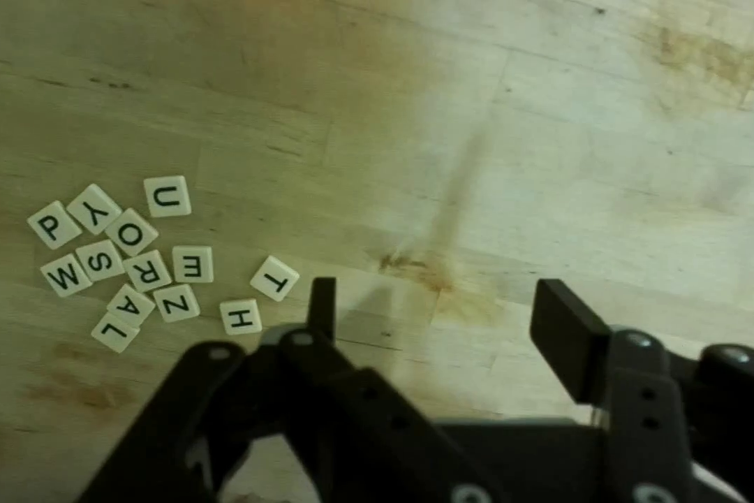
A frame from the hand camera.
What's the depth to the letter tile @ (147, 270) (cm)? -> 25.3 cm
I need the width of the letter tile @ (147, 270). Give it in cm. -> 2.0 cm
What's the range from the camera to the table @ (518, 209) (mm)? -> 249 mm
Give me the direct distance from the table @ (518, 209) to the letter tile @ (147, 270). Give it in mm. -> 184 mm
